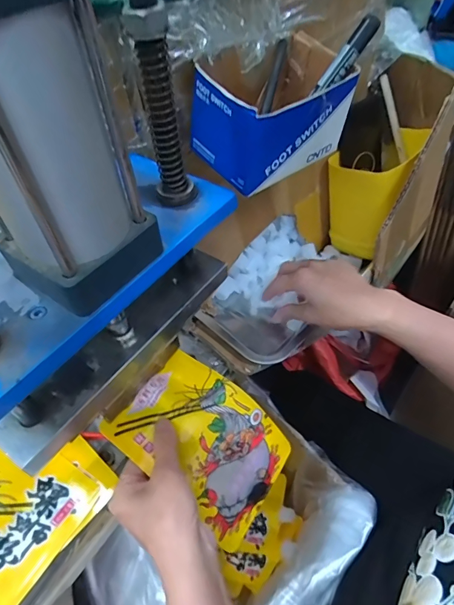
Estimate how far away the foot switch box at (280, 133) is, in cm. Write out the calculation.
Edges: (190, 117), (347, 117)
Physical size ~ 13.6 cm
Size in pixels = 347 - 190 = 157 px
Focal length ~ 390 px
Distance from the camera = focal length * physical size / size in pixels = 390 * 13.6 / 157 = 33.8 cm
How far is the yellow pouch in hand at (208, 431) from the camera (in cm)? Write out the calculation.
Edges: (102, 422), (236, 550)
Physical size ~ 18.1 cm
Size in pixels = sqrt((236 - 102)**2 + (550 - 422)**2) = 185 px
Distance from the camera = focal length * physical size / size in pixels = 390 * 18.1 / 185 = 38.2 cm
